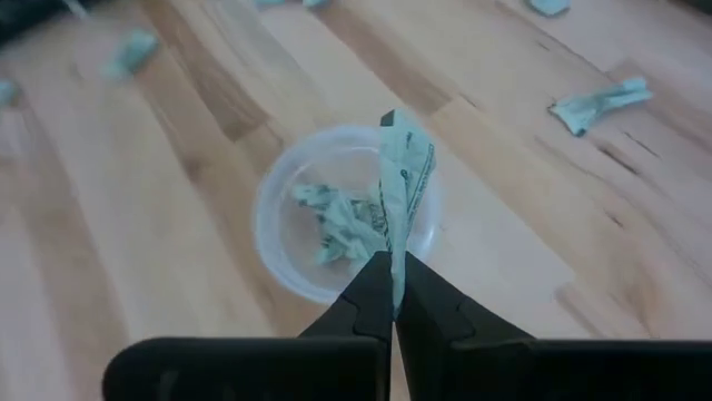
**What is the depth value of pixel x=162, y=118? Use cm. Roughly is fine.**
32 cm

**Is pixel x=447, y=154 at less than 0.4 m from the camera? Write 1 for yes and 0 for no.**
1

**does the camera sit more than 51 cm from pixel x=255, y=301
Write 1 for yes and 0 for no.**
0

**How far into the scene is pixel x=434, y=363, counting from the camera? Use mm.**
65 mm

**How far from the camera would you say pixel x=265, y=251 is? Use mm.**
199 mm

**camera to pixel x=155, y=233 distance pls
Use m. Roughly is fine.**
0.28 m

